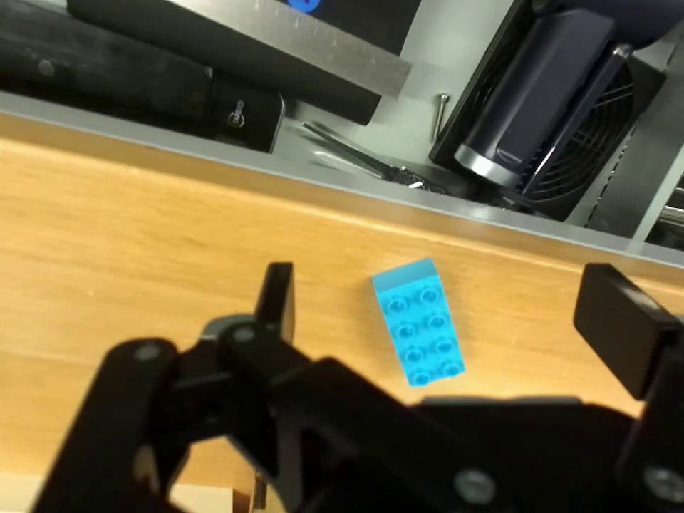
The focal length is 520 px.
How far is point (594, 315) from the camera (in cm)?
15.2
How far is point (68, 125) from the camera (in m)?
0.277
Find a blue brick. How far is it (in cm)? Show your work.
Pixel: (420, 323)
Opposite edges: (401, 266), (438, 380)
Size in pixels = √((438 − 401)² + (380 − 266)²) = 120 px
True size ≈ 6.8 cm
Distance = focal length × true size / size in pixels = 520 × 6.8 / 120 = 29.5 cm
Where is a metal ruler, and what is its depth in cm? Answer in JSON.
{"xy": [313, 43], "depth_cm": 33.5}
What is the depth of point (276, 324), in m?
0.123
